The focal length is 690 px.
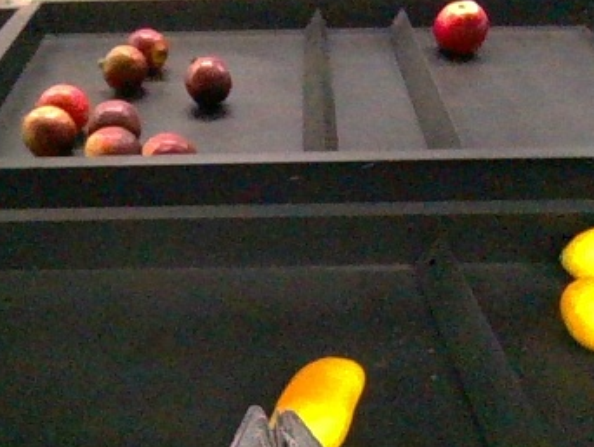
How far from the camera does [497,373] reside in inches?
25.53

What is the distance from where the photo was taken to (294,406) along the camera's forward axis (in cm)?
58.0

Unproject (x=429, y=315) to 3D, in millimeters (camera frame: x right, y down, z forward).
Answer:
(140, 99, 754)

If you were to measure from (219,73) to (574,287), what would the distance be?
2.191 ft

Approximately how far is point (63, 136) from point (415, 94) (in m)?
0.579

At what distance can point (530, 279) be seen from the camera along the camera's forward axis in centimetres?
81.3

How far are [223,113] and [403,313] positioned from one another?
20.82 inches

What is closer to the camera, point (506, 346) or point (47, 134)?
point (506, 346)

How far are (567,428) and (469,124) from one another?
595 mm

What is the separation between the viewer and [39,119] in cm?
96.9

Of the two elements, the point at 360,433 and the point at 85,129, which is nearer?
the point at 360,433

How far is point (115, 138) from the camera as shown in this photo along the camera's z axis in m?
0.929

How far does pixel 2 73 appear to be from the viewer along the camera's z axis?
1192mm

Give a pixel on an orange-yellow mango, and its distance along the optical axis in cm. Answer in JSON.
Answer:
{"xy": [322, 397], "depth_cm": 58.5}

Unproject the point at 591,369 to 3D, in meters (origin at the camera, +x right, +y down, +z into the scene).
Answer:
(0.281, 0.141, 0.690)

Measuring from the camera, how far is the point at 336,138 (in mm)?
1038

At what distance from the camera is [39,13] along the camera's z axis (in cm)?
145.8
